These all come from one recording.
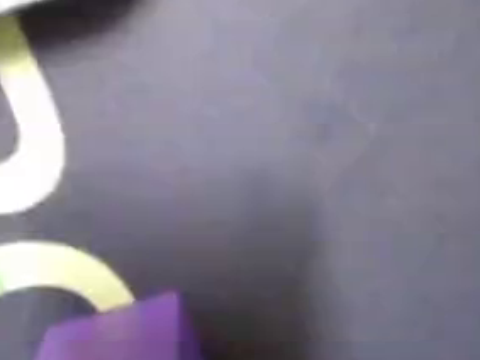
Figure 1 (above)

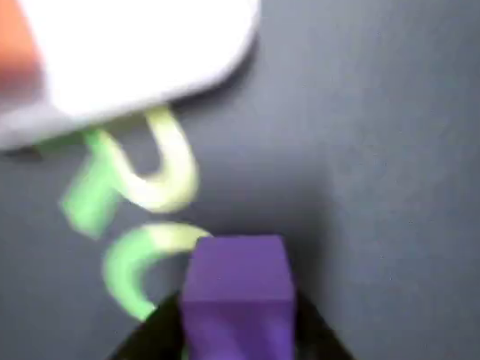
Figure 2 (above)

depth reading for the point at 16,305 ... 13 centimeters
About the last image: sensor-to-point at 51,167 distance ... 11 centimeters
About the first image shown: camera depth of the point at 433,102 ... 11 centimeters
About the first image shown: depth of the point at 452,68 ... 11 centimeters
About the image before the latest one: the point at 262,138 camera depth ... 11 centimeters
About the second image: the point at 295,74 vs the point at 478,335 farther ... The point at 478,335
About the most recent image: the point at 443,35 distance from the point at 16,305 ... 18 centimeters
